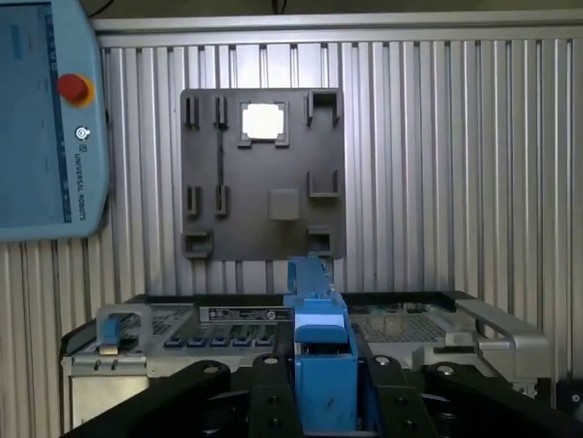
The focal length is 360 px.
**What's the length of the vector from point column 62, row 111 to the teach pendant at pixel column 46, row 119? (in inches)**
1.0 inches

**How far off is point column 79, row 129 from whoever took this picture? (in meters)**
0.421 meters

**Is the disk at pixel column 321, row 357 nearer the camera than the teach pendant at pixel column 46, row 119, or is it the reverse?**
the disk

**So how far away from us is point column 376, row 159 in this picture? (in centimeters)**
46.1 centimeters

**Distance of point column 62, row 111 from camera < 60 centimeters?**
yes

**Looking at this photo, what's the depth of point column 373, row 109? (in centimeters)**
46.3 centimeters

